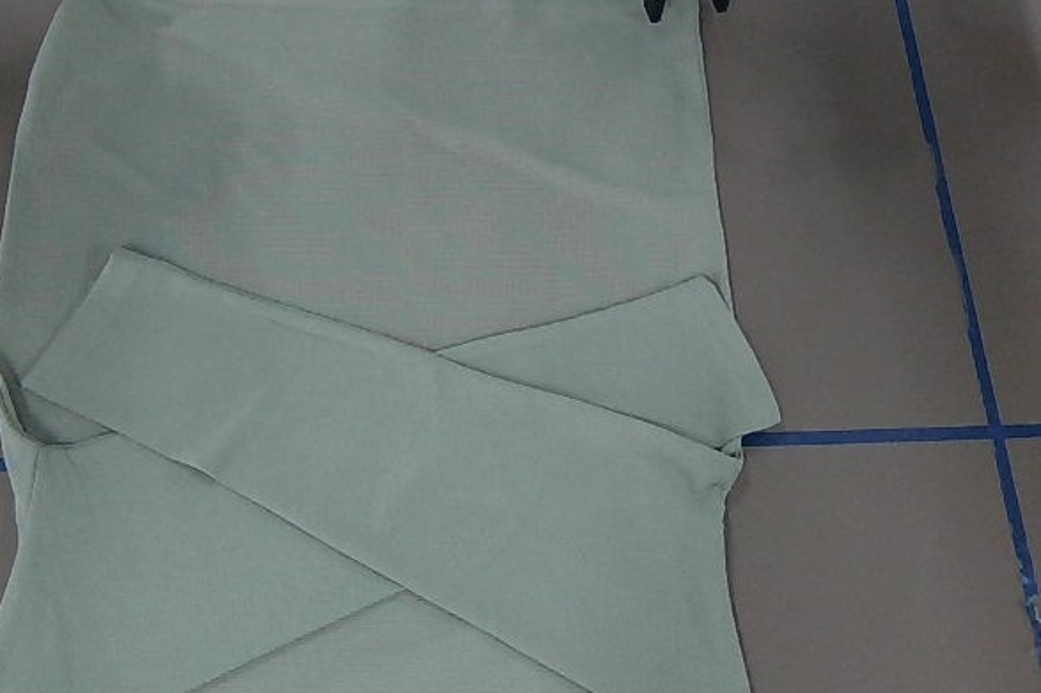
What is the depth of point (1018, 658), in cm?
79.5
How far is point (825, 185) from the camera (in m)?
0.93
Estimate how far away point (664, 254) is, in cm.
90.7
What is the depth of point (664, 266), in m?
0.90
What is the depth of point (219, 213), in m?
0.90
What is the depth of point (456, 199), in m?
0.92
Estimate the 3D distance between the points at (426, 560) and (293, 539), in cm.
8.8
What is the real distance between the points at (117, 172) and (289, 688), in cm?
39.9
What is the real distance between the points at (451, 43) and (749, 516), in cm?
43.2
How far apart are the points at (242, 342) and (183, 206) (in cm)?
12.2
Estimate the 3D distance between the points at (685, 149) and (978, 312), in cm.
24.6
